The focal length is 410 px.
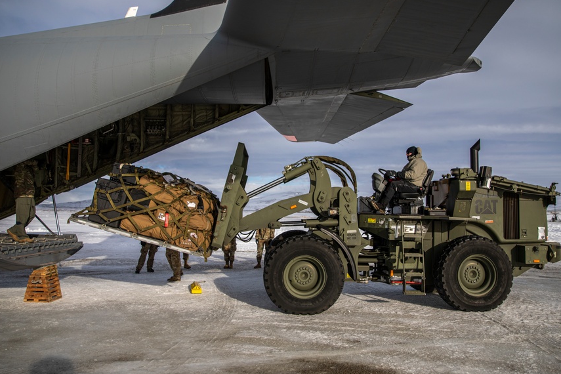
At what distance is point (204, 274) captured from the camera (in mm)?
8932

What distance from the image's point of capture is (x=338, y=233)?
5.78 meters

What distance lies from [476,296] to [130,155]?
6.98 metres

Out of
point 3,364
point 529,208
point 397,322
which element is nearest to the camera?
point 3,364

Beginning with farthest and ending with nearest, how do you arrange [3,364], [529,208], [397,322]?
[529,208] → [397,322] → [3,364]

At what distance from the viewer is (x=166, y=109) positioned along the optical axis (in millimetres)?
8836

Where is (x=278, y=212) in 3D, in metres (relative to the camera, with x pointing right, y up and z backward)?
(-0.03, -0.36, -5.92)

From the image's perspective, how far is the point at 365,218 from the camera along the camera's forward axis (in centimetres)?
601

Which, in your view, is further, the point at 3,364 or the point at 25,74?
the point at 25,74

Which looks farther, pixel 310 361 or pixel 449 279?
pixel 449 279

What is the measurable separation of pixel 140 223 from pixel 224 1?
4.43m

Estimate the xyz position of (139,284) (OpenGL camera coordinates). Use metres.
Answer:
(-2.63, -1.82, -7.74)

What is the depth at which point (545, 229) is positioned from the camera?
6020mm

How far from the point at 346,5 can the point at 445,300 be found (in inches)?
163

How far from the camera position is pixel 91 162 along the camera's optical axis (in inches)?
336

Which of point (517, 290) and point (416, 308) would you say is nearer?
point (416, 308)

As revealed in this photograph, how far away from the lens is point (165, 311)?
5.66 m

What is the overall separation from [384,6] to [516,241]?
384cm

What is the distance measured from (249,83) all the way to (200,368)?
5.51m

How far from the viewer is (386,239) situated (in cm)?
598

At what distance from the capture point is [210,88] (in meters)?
8.08

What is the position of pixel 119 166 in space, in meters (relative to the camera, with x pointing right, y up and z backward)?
(-2.51, 0.32, -6.43)

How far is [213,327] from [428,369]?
246 cm
